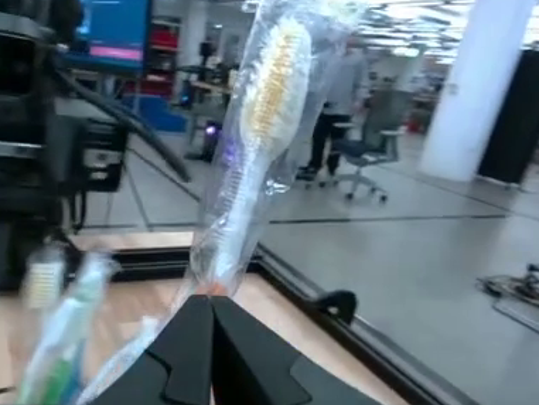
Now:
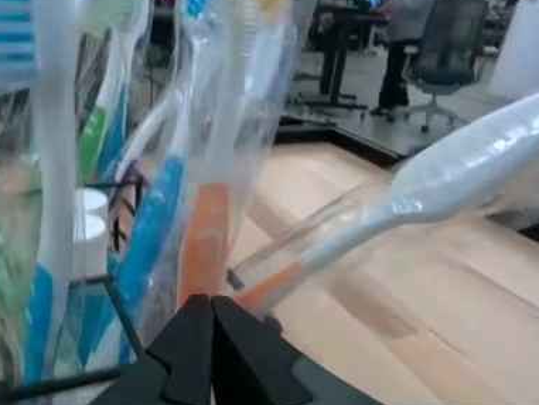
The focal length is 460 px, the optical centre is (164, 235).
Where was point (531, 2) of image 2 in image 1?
[452, 95]
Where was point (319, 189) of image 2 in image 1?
hidden
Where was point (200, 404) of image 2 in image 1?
on the gripper
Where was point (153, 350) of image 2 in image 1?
on the gripper
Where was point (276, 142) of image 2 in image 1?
hidden
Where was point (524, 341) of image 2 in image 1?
out of view
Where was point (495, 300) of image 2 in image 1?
out of view
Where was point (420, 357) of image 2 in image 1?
out of view
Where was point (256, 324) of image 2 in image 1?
on the gripper
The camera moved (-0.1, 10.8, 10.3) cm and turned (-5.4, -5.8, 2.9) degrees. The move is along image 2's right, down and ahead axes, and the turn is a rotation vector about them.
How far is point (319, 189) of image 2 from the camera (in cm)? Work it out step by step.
Same point in image 1: hidden, so can't triangulate
Depth by eye ≈ 48.7 cm
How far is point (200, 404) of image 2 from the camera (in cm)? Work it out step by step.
Same point in image 1: it moves with the camera, so can't triangulate
Depth by eye ≈ 5.9 cm
